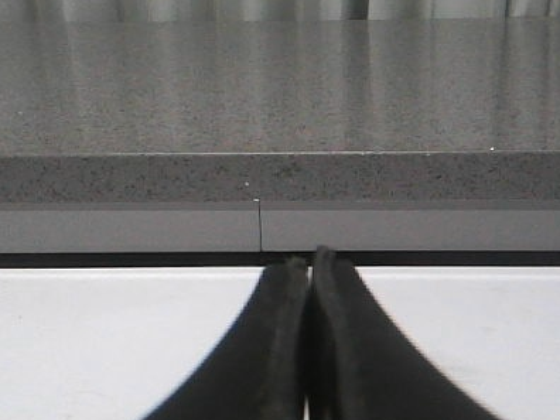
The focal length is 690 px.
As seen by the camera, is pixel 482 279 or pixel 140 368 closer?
pixel 140 368

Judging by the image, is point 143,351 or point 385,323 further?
point 143,351

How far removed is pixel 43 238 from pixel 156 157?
12.2 centimetres

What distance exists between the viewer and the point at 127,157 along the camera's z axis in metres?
0.528

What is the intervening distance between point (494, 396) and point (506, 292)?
11.9cm

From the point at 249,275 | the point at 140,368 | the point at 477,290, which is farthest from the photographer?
the point at 249,275

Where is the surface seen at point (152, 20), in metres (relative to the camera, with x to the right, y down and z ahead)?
(-0.211, -0.311, 1.128)

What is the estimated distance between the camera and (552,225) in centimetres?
52.9

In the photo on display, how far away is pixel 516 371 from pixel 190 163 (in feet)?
0.880

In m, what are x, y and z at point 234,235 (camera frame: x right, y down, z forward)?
(-0.037, 0.020, 0.561)

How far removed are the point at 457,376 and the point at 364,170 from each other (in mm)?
163

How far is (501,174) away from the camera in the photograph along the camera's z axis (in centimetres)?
50.8

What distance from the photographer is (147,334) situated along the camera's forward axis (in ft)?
1.586

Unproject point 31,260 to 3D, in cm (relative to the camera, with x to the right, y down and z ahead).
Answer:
(-20.2, 4.0, 58.3)

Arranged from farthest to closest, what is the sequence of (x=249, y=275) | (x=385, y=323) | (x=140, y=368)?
1. (x=249, y=275)
2. (x=140, y=368)
3. (x=385, y=323)

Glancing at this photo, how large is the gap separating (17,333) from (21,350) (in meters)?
0.021

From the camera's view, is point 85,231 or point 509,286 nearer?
point 509,286

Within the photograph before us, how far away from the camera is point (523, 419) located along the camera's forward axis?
1.286 ft

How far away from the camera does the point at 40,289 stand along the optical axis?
54.4 cm

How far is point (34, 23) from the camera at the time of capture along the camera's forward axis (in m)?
1.153

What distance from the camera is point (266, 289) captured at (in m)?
0.113

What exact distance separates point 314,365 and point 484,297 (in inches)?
16.72

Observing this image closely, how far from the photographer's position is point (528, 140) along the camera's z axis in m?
0.520
